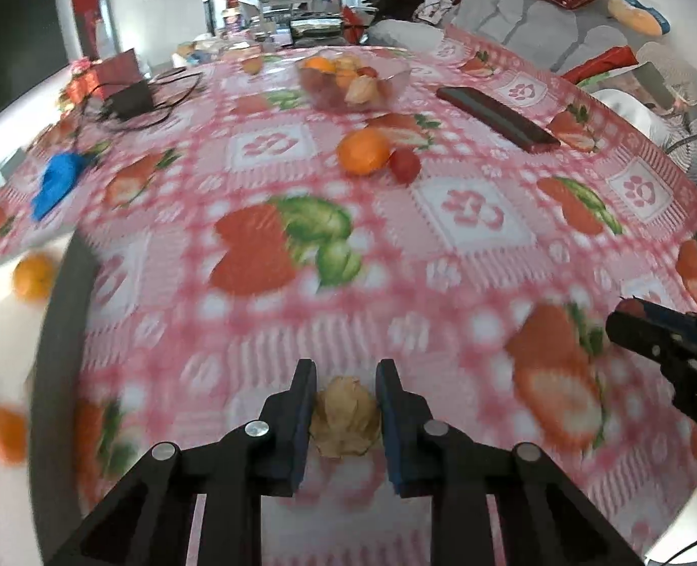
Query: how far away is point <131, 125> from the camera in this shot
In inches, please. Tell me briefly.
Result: In camera coordinates, point <131, 125> has a depth of 12.5 inches.
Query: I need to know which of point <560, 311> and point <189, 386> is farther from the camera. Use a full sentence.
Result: Looking at point <560, 311> and point <189, 386>, the one further back is point <560, 311>.
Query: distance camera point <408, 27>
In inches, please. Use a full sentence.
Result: In this image, the depth of point <408, 27> is roughly 61.6 inches.
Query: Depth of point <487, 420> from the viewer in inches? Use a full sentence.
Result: From the look of it, point <487, 420> is 4.5 inches from the camera.
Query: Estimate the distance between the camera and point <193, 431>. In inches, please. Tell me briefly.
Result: Point <193, 431> is at a depth of 4.3 inches.
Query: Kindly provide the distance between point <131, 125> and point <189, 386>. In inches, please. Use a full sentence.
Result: Measured in 3D, the distance from point <131, 125> to point <189, 386> is 15.9 inches.
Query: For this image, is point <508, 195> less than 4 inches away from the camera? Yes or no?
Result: no
